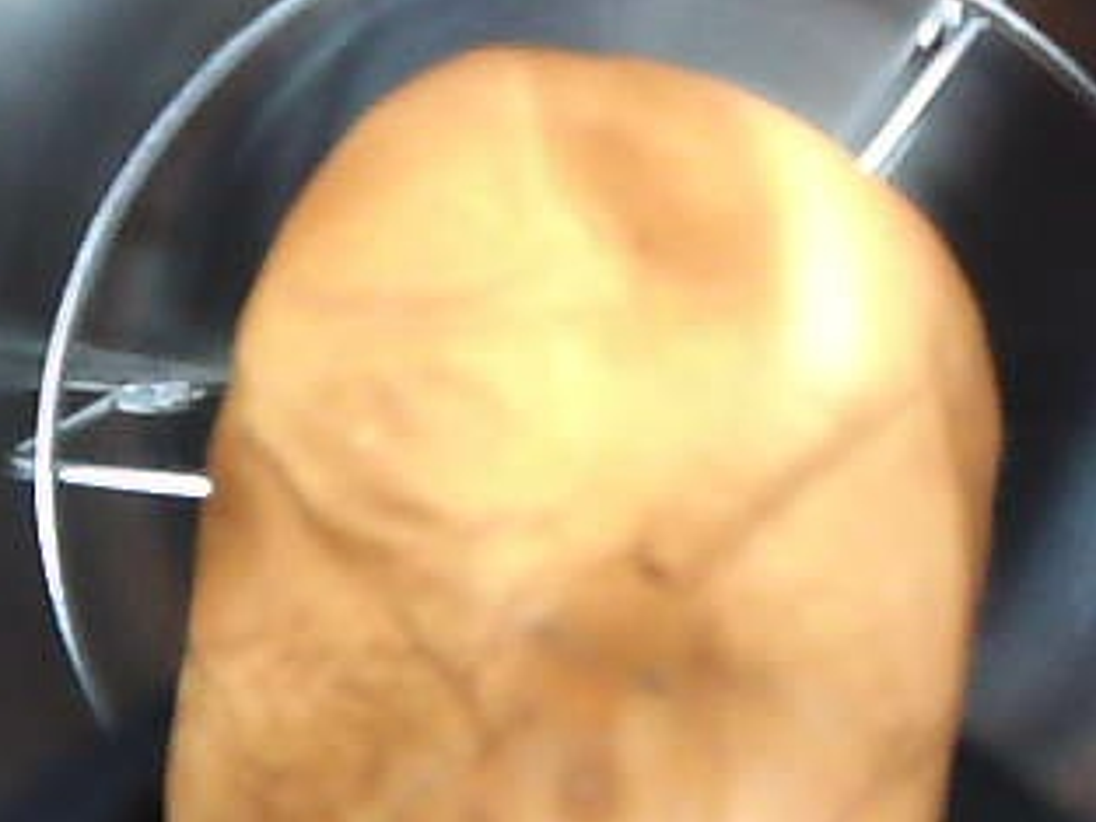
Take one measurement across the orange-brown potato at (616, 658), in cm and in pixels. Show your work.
True span ~ 4.7 cm
Edges: (194, 599), (960, 707)
Apparent span = sqrt((960 - 194)**2 + (707 - 599)**2) = 774 px
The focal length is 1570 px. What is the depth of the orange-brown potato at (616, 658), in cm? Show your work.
Depth = focal length * true span / apparent span = 1570 * 4.7 / 774 = 9.5 cm
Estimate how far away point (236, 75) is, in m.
0.16
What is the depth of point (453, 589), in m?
0.09
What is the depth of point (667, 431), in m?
0.09
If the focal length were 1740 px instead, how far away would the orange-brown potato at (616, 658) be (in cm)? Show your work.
Depth = focal length * true span / apparent span = 1740 * 4.7 / 774 = 10.6 cm
